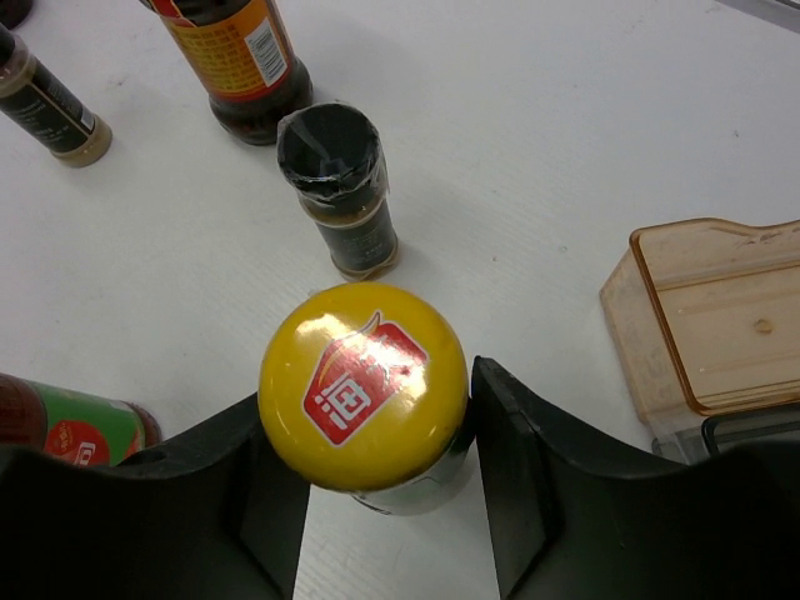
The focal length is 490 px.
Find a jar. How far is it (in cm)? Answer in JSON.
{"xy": [239, 64], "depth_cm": 26.0}
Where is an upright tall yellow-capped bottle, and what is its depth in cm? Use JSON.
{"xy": [364, 381], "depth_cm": 9.0}
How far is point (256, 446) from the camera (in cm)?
8.5
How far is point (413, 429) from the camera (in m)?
0.09
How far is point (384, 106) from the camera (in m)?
0.33
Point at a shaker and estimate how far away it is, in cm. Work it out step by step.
Position in the image: (339, 188)
Endpoints: (305, 209), (386, 163)
Size in the image = √((386 − 305)² + (209 − 163)²) = 93 px
True size ≈ 3.9 cm
Distance = focal length × true size / size in the image = 490 × 3.9 / 93 = 20.5 cm
